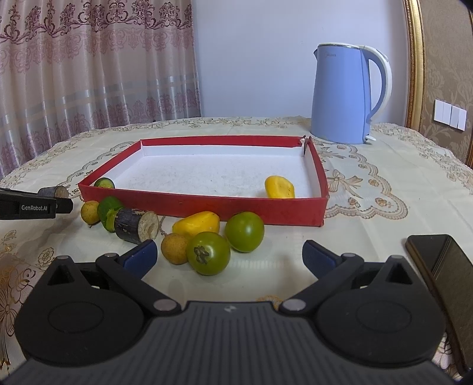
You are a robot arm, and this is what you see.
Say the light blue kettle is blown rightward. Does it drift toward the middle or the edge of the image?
the edge

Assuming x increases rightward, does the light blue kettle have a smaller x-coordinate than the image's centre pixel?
no

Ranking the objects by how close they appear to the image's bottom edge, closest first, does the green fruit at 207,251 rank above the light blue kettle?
yes

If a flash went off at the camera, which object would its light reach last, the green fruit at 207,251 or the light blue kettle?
the light blue kettle

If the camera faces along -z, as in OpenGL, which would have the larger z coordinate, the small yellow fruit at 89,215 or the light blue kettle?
the small yellow fruit

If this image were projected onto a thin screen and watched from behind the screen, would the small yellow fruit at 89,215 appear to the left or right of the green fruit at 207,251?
right

